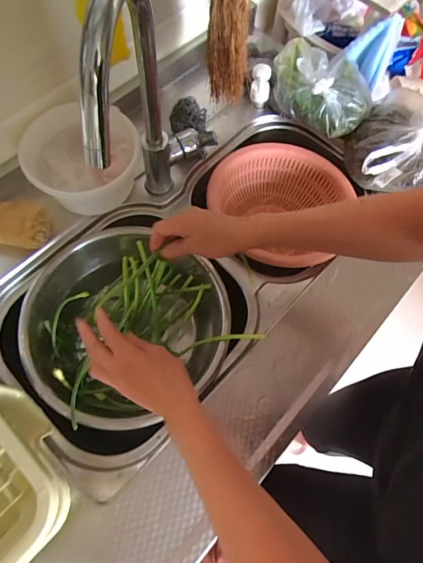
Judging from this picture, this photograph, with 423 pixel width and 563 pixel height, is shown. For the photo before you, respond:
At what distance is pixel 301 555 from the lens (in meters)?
0.283

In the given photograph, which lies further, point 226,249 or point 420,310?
point 420,310

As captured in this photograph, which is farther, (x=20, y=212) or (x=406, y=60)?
(x=406, y=60)

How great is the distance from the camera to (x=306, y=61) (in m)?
0.623

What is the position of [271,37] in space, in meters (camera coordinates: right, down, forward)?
(0.133, -0.544, 0.809)

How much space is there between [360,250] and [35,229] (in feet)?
1.509

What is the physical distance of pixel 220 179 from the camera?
680 millimetres

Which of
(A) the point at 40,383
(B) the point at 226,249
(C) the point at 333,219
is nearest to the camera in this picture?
(C) the point at 333,219

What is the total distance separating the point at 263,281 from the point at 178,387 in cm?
26.5

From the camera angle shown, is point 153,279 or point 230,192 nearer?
point 153,279

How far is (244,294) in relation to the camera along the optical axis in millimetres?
587

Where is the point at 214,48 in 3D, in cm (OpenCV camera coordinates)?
(0.4, -32.4, 50.4)

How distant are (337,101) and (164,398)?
57.1cm

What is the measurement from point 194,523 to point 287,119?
691 millimetres

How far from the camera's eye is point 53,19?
1.513ft

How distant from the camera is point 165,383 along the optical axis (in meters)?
0.383

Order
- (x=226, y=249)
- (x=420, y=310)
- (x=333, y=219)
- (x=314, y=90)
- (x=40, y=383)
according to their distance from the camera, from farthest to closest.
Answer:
(x=314, y=90) → (x=420, y=310) → (x=40, y=383) → (x=226, y=249) → (x=333, y=219)

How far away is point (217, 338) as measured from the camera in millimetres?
542

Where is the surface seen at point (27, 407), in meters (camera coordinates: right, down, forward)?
(-0.246, 0.168, 0.485)

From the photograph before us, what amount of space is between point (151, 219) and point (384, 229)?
1.236 feet

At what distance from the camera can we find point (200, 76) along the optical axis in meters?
0.754

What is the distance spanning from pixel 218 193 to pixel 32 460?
21.02 inches

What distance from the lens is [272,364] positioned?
52.0 centimetres
